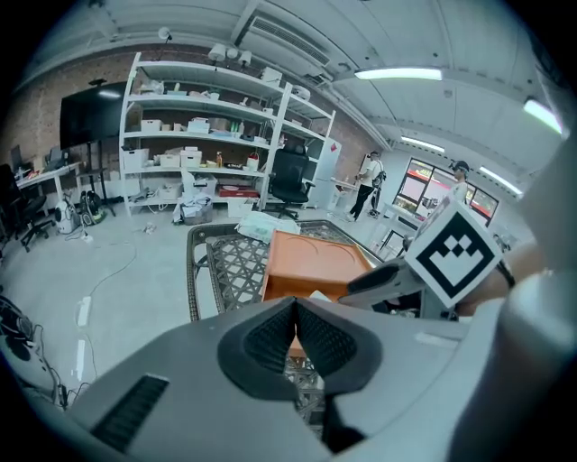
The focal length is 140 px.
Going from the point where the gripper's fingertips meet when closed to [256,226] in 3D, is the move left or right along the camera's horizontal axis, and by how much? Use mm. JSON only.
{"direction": "left", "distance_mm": 111}

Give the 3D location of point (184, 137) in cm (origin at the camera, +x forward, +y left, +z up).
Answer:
(141.2, 152.5, 131.6)

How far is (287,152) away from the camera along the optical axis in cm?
191.1

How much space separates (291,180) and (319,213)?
1.106 meters

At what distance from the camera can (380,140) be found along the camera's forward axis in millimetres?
3510

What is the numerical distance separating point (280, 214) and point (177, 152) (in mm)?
1800

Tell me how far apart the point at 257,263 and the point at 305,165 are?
6.645ft

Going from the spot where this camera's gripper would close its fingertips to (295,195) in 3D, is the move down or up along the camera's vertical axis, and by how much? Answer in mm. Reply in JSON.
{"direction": "up", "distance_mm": 531}

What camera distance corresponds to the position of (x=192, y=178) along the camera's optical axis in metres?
1.365

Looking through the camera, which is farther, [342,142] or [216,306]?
[342,142]

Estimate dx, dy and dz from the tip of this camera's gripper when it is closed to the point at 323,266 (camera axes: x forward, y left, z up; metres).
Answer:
(0.167, -0.059, -0.025)

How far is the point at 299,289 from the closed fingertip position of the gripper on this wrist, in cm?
16.5

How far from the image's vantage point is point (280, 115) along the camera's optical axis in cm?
160.0

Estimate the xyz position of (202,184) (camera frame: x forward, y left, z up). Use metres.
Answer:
(1.465, 1.105, 0.563)

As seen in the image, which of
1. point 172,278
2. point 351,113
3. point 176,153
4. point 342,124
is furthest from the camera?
point 342,124

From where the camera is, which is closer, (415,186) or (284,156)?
(284,156)

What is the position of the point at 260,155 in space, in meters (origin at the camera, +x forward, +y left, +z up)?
(2.237, 0.564, 1.338)

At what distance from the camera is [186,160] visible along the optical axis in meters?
1.291

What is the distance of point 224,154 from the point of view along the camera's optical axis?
1968mm

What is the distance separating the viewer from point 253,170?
1962mm

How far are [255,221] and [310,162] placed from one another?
8.418ft

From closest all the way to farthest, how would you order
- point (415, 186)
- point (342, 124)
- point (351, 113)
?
point (351, 113) < point (342, 124) < point (415, 186)

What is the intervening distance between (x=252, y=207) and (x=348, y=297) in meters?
2.256

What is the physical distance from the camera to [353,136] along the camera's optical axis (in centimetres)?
327.4

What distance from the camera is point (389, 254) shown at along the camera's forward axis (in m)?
2.033

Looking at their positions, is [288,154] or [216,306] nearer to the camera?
[216,306]

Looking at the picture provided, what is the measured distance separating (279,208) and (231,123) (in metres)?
1.532
